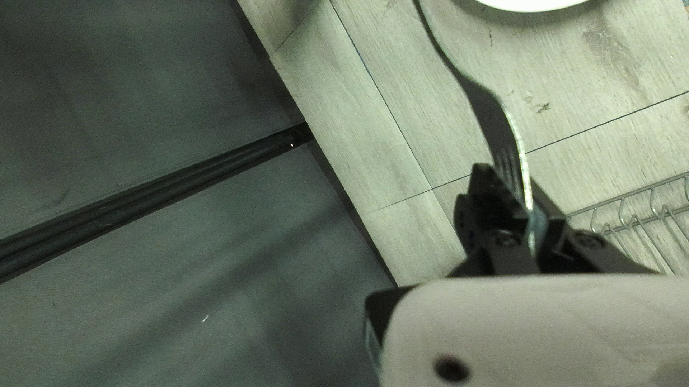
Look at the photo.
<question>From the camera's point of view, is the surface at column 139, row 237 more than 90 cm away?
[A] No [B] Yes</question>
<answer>[A] No</answer>
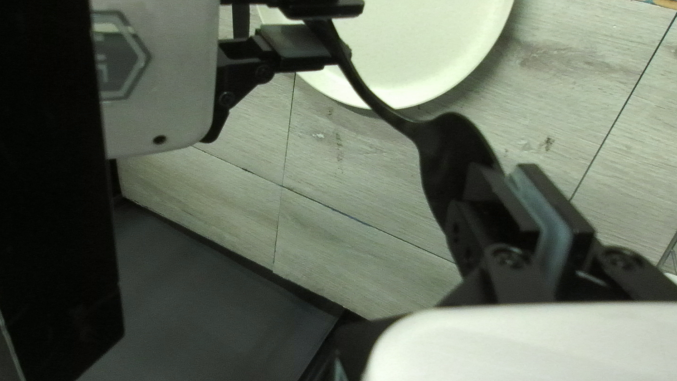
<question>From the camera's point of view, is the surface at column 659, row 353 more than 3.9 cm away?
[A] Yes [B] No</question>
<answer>[A] Yes</answer>
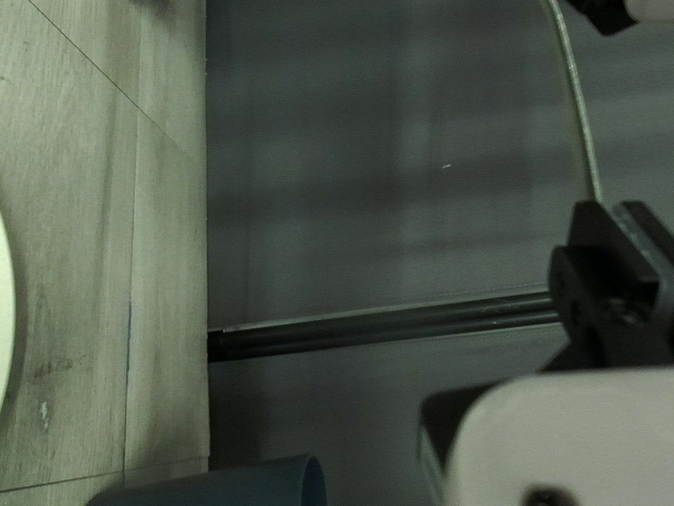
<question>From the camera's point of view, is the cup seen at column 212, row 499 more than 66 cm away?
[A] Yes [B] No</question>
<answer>[B] No</answer>
